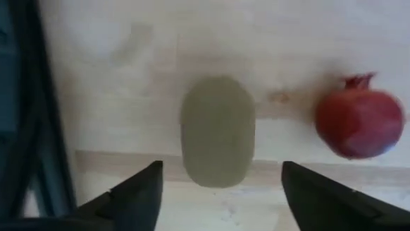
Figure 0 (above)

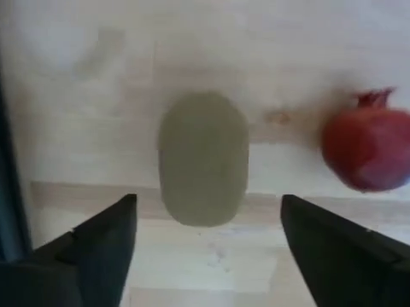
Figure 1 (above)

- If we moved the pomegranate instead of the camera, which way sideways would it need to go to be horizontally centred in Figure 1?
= left
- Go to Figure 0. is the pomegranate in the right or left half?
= right
